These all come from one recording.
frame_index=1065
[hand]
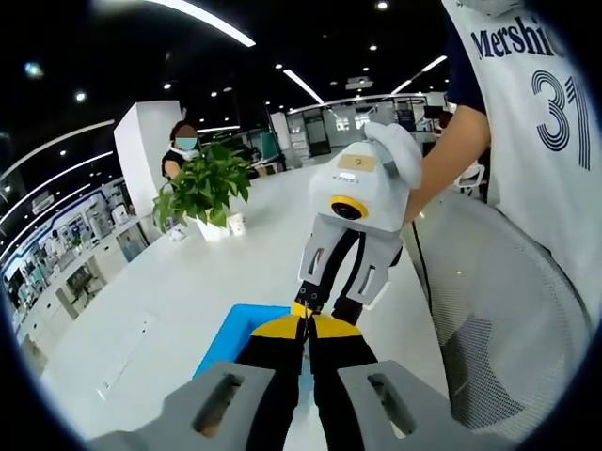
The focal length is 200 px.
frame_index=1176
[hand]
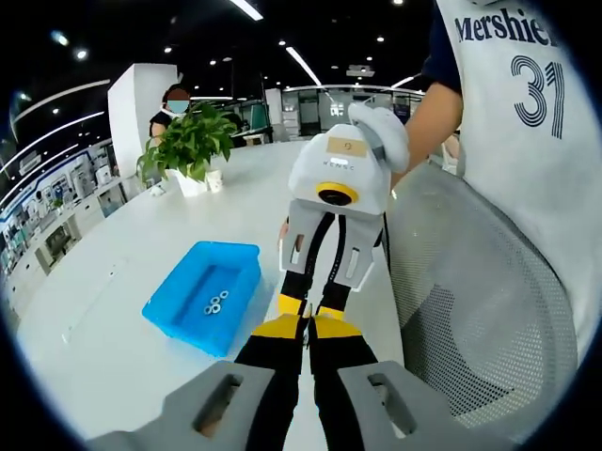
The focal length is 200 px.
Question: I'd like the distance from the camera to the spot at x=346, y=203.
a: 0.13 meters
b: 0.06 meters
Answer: a

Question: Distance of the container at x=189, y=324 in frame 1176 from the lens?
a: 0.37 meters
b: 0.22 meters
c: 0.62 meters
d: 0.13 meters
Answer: b

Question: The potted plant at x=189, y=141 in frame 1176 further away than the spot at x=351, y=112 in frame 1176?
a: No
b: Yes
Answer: b

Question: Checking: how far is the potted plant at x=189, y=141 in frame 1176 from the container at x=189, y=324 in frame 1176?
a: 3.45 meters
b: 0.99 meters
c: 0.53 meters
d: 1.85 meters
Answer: c

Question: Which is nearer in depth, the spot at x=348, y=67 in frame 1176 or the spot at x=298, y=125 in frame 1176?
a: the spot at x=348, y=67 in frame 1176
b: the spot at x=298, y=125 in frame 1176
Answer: a

